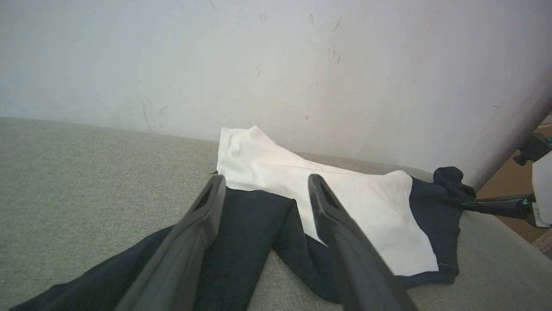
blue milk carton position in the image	no blue milk carton in view
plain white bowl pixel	not in the image
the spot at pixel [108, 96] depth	44.0 cm
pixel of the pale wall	[276, 65]
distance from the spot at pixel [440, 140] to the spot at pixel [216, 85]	75.1 cm
